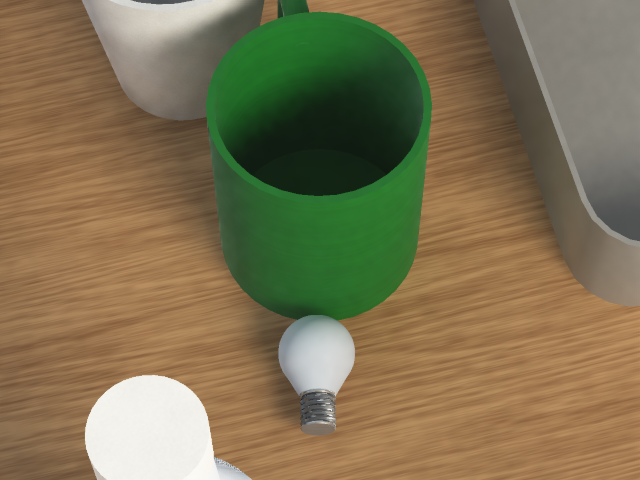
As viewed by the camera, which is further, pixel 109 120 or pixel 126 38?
pixel 109 120

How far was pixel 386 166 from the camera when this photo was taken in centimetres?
69.2

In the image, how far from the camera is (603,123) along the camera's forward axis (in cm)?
71.0

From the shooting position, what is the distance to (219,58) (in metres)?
0.671

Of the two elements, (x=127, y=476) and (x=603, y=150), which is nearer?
(x=127, y=476)

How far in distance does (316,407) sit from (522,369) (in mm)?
88

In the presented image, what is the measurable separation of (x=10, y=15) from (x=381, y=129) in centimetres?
18.5

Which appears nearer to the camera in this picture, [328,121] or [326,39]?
[326,39]

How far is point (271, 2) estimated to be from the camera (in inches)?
29.28

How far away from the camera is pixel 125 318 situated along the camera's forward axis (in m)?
0.672

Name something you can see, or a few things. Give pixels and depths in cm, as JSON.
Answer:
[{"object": "mug", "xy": [319, 140], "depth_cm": 69.8}]

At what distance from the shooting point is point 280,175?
0.698 metres

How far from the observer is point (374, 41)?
0.622 m

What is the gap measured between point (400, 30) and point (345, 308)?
0.469ft

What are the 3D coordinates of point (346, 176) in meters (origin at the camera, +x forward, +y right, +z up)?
(0.697, 0.011, 0.027)

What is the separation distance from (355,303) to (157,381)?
0.258 metres

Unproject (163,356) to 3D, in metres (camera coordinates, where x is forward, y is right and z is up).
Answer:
(0.664, -0.062, -0.046)

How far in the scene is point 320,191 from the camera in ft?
2.277
